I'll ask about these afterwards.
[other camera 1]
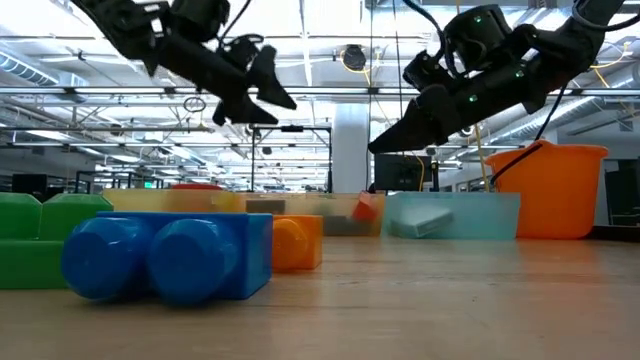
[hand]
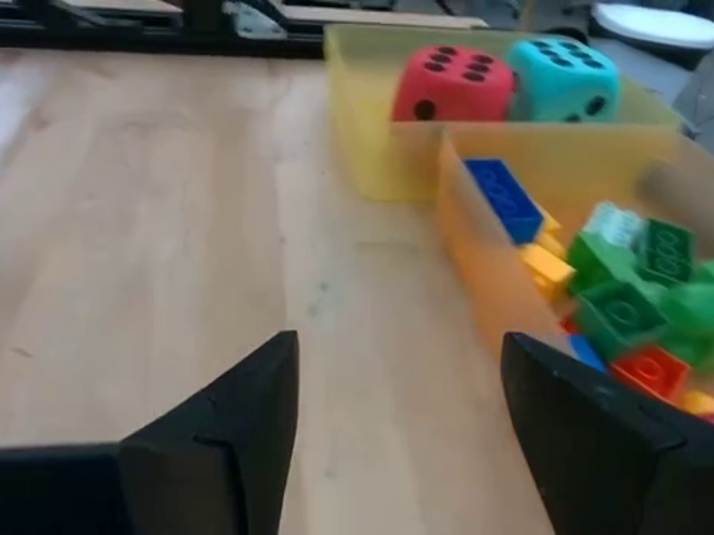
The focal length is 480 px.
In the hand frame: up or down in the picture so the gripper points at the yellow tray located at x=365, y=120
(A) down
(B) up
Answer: (B) up
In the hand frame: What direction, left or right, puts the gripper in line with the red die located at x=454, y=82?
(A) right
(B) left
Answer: (A) right
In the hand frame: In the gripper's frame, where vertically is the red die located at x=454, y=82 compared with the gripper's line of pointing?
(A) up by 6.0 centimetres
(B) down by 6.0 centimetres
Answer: (A) up by 6.0 centimetres
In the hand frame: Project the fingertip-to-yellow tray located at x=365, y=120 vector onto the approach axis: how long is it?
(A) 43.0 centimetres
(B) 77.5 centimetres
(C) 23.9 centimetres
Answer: (C) 23.9 centimetres
